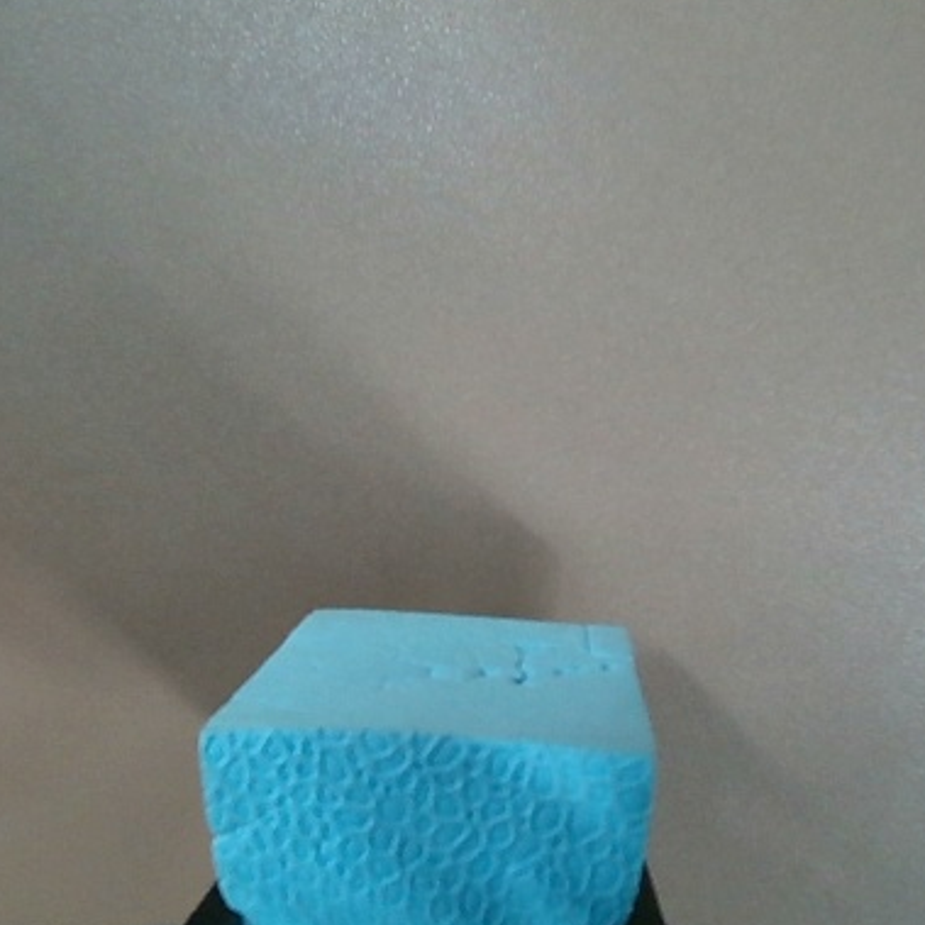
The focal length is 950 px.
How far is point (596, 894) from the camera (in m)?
0.121
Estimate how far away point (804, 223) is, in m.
0.186
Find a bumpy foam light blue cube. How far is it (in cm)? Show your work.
Position in the image: (430, 782)
Edge pixels: (215, 856), (639, 884)
Size in the image = √((639 - 215)² + (884 - 856)²) = 425 px
Actual size ≈ 5.5 cm
Depth = focal length × actual size / size in the image = 950 × 5.5 / 425 = 12.3 cm
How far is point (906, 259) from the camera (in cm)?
18.6
